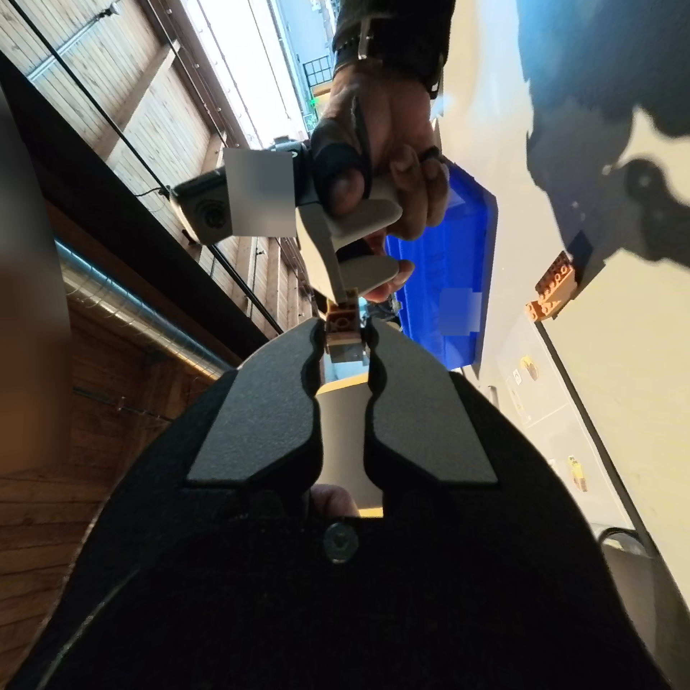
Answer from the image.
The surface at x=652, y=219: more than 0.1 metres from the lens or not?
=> Yes
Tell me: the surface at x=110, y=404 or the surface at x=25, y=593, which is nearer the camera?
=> It looks like the surface at x=25, y=593 is nearer.
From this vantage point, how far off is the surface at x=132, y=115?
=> 3.286 metres from the camera.
